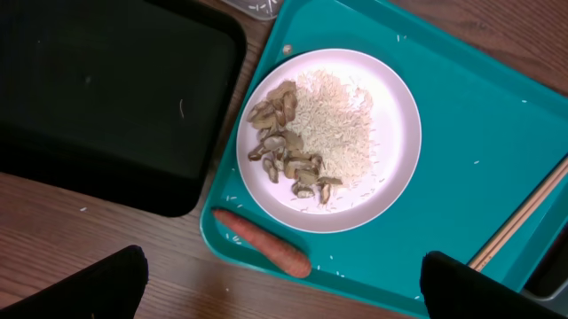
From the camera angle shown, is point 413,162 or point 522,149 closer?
point 413,162

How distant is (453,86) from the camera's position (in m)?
0.30

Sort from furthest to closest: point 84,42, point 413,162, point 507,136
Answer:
point 507,136, point 413,162, point 84,42

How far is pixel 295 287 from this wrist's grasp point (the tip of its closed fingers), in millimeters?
283

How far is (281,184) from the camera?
1.008 ft

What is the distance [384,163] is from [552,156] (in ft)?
0.69

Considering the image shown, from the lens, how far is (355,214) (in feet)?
1.05

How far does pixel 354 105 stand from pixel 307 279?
0.20 metres

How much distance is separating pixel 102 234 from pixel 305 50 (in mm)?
287

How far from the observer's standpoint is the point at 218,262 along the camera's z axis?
1.083 ft

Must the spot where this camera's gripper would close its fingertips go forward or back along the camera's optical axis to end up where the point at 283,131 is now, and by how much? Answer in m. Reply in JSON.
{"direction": "forward", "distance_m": 0.186}

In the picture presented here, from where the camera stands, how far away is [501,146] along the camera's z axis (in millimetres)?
329

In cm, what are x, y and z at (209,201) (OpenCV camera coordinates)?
(-7.7, 4.2, 29.6)

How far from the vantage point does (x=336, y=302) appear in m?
0.36

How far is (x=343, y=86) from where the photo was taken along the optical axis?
0.29 meters

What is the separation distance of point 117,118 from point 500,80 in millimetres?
394

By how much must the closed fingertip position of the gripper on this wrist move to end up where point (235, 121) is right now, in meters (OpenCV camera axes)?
(-0.045, -0.070, 0.177)

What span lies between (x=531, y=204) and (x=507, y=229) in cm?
4.2

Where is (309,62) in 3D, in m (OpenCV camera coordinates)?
(0.023, -0.093, 0.274)

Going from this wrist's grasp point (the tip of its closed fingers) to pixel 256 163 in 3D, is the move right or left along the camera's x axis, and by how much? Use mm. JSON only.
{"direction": "left", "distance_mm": 28}

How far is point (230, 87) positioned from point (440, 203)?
10.77 inches

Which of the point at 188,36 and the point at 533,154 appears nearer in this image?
the point at 188,36

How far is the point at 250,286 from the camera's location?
0.34 m

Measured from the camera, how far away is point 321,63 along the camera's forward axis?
278 millimetres

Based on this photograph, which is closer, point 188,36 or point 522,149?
point 188,36

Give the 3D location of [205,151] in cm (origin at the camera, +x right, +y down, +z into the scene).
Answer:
(-8.1, -0.9, 29.3)

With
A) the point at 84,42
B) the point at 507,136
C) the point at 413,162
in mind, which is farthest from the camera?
the point at 507,136
